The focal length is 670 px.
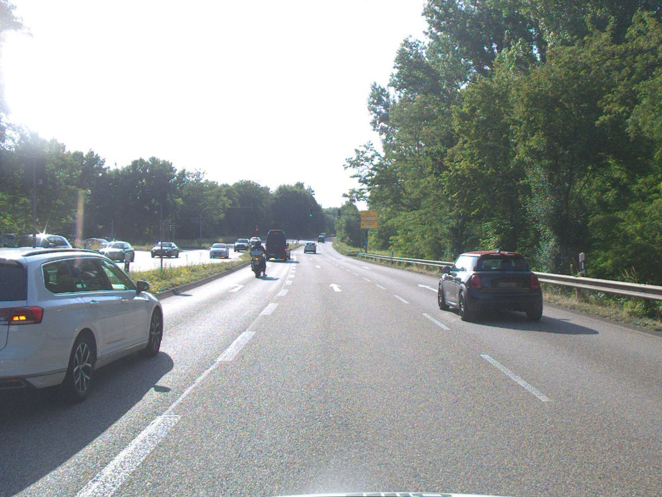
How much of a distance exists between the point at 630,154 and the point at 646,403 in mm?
16674

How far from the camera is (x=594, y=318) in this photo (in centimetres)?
1459

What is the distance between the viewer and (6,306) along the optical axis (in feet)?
18.1

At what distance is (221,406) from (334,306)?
429 inches

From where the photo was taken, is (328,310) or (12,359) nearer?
(12,359)

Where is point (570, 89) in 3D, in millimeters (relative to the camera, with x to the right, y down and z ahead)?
(8518, -5374, 23334)

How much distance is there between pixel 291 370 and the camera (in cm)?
833

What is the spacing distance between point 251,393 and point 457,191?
28.5 metres

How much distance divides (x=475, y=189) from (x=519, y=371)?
25810 mm

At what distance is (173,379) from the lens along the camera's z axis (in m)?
7.93

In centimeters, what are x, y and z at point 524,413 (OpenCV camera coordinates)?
(181, 147, 618)

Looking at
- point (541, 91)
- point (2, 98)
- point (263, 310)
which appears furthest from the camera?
point (2, 98)

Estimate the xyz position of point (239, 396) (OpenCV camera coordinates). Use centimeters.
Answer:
(-92, 143, 680)

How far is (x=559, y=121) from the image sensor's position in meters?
24.9

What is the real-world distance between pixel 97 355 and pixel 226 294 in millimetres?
14769

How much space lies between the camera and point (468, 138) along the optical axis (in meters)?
33.9

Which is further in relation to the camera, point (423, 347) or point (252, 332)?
point (252, 332)

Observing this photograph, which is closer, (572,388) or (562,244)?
(572,388)

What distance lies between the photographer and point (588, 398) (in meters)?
6.78

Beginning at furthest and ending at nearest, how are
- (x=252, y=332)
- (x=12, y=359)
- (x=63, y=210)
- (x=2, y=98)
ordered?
(x=63, y=210) → (x=2, y=98) → (x=252, y=332) → (x=12, y=359)

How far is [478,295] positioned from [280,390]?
22.6 feet

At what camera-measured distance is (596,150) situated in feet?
73.2

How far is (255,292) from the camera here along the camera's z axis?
891 inches
